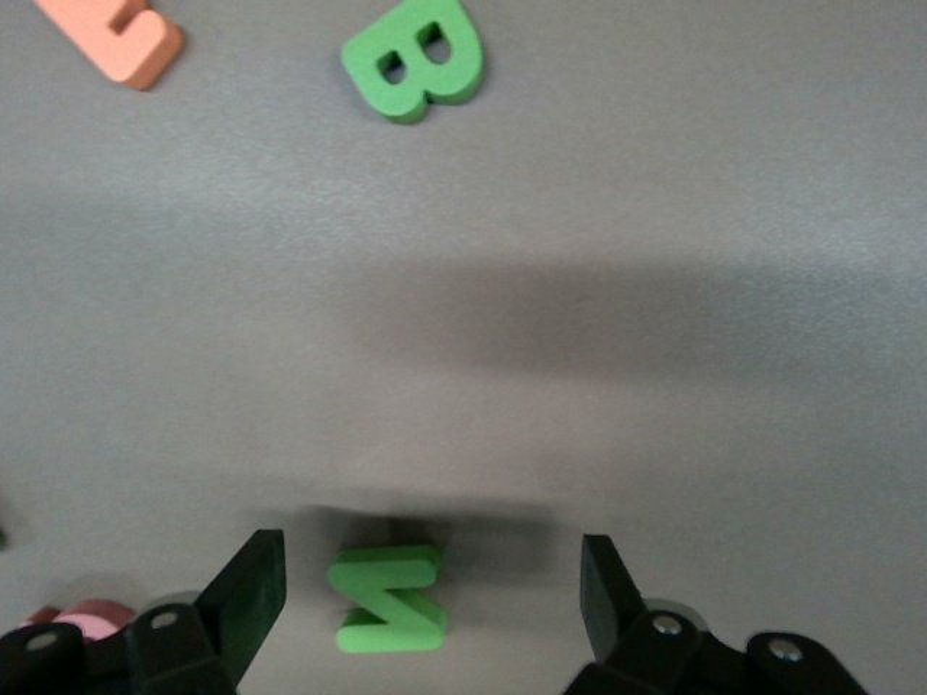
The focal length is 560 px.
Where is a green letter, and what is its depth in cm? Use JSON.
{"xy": [394, 42], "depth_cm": 13.5}
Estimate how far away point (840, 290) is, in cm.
14.8
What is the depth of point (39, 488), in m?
0.168
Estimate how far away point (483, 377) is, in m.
0.156
